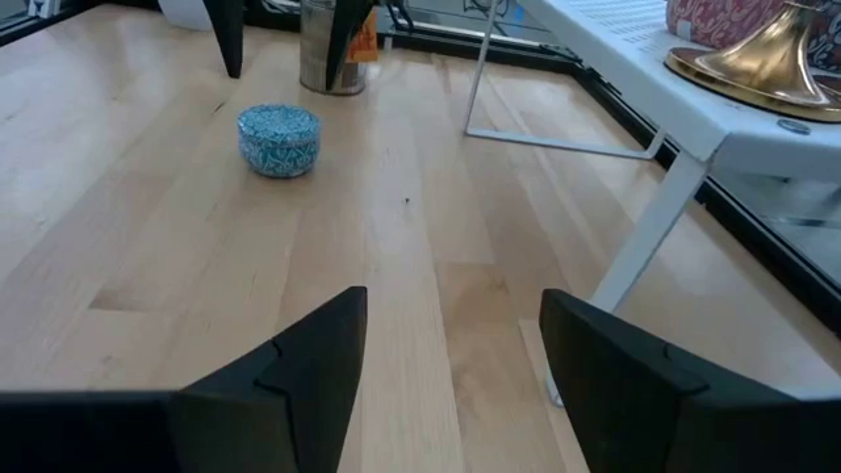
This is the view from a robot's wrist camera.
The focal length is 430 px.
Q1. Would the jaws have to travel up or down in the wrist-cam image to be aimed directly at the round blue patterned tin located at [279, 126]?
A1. Move the hand up.

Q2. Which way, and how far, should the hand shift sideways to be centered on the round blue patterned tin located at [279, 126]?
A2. Around 11.6 centimeters to the left.

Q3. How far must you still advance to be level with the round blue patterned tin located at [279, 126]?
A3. Roughly 22.9 centimeters ahead of the tips.

